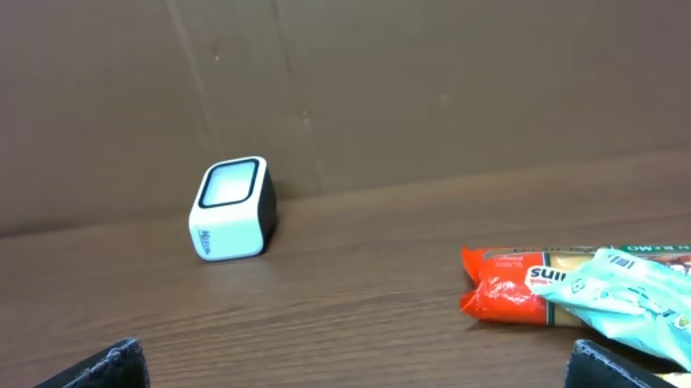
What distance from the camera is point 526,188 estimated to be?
0.536m

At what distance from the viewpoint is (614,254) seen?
31.9 cm

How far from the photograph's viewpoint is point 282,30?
57.3 centimetres

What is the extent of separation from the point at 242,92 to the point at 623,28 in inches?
19.34

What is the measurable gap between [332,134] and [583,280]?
400mm

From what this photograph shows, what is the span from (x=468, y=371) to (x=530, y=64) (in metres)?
0.399

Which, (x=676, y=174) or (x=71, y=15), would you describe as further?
(x=71, y=15)

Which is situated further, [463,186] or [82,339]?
[463,186]

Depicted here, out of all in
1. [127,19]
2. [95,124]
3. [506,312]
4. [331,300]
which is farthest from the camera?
[95,124]

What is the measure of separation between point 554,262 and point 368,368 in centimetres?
16.9

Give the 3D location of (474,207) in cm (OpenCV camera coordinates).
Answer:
(15.7, 1.6, 52.3)

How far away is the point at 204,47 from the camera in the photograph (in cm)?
59.9

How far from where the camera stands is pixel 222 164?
1.931ft

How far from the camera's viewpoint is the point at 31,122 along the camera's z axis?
27.34 inches

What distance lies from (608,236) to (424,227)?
0.616 ft

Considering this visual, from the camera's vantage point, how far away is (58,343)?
44.8 cm

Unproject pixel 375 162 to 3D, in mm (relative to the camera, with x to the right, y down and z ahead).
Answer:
(44, -46, 628)

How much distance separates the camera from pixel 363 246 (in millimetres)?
497

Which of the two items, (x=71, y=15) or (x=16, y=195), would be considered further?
(x=16, y=195)

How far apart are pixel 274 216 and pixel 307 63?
0.692 feet

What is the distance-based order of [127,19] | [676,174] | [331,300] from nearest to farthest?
[331,300], [676,174], [127,19]

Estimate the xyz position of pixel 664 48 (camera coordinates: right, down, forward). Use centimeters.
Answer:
(38.1, -17.3, 50.7)

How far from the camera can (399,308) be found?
0.384 meters
